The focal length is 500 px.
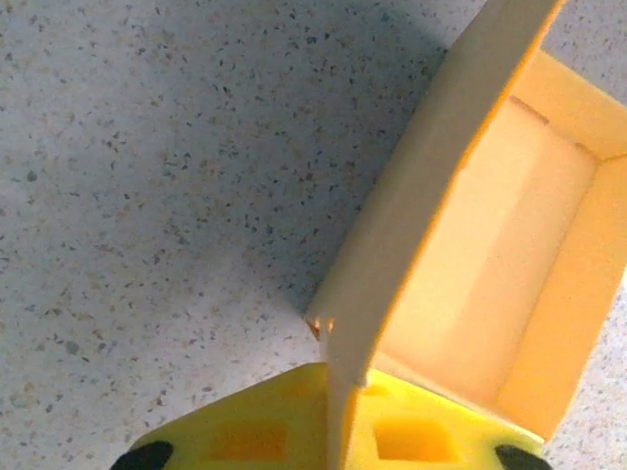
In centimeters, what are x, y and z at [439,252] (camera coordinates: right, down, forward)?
(5.9, 0.8, 23.1)

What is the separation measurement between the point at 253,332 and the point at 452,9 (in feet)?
0.60

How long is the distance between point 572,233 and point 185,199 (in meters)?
0.19

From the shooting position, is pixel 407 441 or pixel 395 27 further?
pixel 395 27

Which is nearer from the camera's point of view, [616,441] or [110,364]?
[110,364]

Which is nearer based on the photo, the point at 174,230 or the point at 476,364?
the point at 174,230

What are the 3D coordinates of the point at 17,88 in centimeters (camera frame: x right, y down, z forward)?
(-10.1, -5.0, 16.8)

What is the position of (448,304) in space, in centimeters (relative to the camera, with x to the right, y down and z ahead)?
(6.3, 3.2, 23.3)

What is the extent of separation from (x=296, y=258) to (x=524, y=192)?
0.12 meters

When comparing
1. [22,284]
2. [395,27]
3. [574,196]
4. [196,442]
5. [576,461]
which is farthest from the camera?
[576,461]

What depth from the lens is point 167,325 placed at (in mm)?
197

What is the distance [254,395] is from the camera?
0.256 ft

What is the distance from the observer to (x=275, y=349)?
21.7cm

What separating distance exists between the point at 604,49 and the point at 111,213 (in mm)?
291

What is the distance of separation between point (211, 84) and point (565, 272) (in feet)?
0.62

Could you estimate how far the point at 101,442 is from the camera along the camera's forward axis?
0.629 ft

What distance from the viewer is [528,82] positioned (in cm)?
22.8

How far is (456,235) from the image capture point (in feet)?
0.77

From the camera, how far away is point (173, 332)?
0.20 meters

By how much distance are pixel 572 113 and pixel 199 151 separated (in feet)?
0.58

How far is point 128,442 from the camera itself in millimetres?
196

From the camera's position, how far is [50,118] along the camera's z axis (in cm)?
17.3

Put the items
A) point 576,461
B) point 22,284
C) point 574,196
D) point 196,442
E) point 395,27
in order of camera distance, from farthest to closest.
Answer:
point 576,461, point 574,196, point 395,27, point 22,284, point 196,442
